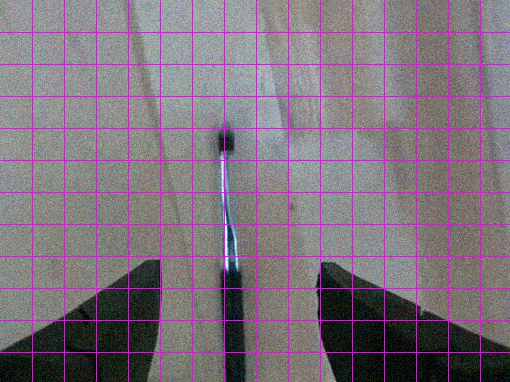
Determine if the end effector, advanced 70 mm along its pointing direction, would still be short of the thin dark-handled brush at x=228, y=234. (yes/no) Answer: no
